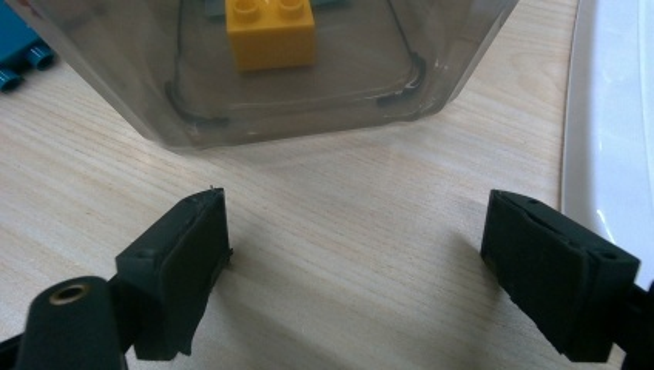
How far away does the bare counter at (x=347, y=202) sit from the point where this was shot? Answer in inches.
4.4
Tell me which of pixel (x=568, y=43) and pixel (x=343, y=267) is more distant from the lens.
pixel (x=568, y=43)
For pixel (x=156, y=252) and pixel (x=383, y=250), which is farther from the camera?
pixel (x=383, y=250)
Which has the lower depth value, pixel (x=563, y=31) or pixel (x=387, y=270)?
pixel (x=387, y=270)
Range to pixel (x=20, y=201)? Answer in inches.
4.4
